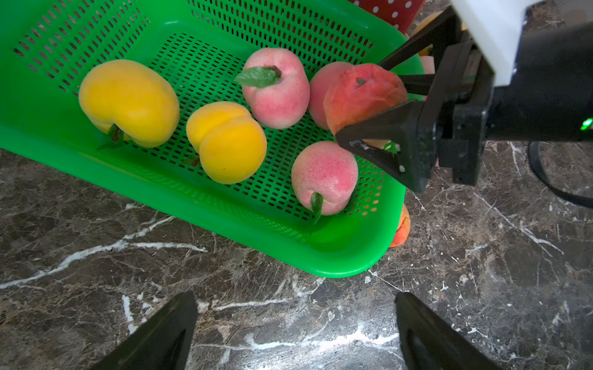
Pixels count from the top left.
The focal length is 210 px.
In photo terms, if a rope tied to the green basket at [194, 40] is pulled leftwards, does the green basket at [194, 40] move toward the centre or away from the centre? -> away from the centre
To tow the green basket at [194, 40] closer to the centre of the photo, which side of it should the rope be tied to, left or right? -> right
